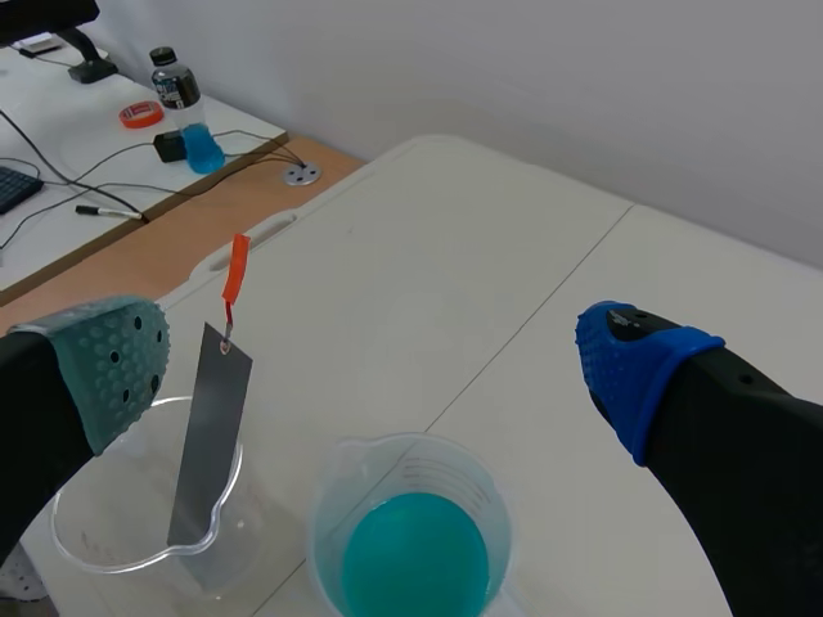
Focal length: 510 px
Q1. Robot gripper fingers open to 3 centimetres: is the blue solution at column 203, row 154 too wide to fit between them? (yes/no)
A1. yes

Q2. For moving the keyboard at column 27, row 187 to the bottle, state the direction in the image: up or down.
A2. up

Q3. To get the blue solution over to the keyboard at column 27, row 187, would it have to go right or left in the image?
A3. left

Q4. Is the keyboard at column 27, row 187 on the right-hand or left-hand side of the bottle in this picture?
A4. left

